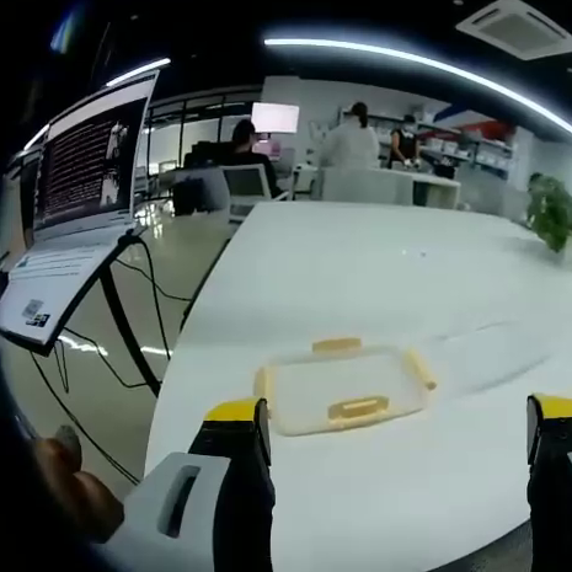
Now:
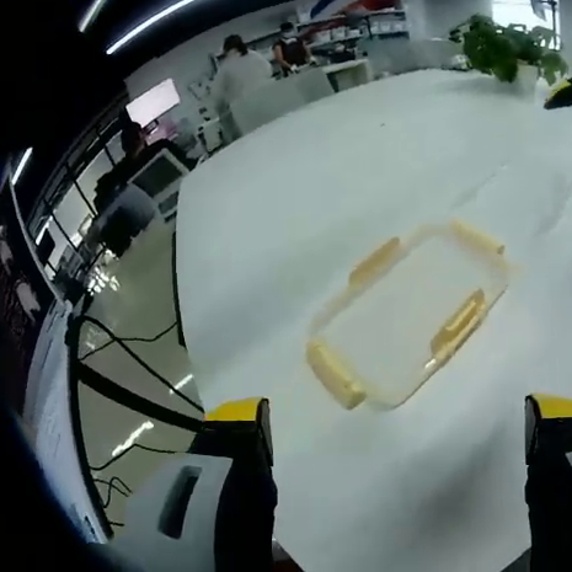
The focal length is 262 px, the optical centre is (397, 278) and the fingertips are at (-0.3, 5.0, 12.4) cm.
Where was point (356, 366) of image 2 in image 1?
[277, 396]
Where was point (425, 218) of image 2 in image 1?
[395, 338]
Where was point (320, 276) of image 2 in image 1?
[299, 335]
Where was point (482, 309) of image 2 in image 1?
[384, 413]
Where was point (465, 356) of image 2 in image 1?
[353, 435]
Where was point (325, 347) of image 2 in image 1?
[270, 375]
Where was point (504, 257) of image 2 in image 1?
[431, 393]
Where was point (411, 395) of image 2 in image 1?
[303, 435]
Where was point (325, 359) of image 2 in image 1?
[264, 381]
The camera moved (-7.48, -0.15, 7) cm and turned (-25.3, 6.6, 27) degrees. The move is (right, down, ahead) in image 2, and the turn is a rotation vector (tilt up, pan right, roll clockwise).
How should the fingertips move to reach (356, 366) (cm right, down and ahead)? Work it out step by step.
Match in image 1: (277, 396)
Lens distortion: too large to triangulate
Estimated depth ≈ 20.3 cm
Right of the camera ≈ -3.3 cm
Down from the camera ≈ 7.2 cm
From the fingertips = (right, down, depth) - fingertips = (-3.3, 7.2, 20.3) - (-0.3, 5.0, 12.4) = (-3.0, 2.2, 7.9) cm
Between the fingers? no
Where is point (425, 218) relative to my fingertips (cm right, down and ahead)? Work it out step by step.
Match in image 1: (395, 338)
Lens distortion: small
With the camera's turn undone = (395, 338) rotated by (25.3, -6.6, -27) degrees = (366, 226)
Shift in x = 366 - 425 = -59 px
Pixels from centre = 366 - 397 = -31 px
Depth = (focal length × move right - pixels from centre × move ahead) / shift = (262 × (-7.48) - (-31) × 7) / (-59) = (-1959.76 - (-217)) / (-59) = -1742.76 / (-59) = 29.5 cm
Right of the camera ≈ 3.1 cm
Down from the camera ≈ -6.9 cm
From the fingertips = (right, down, depth) - fingertips = (3.1, -6.9, 29.5) - (-0.3, 5.0, 12.4) = (3.4, -11.9, 17.1) cm
Between the fingers? no
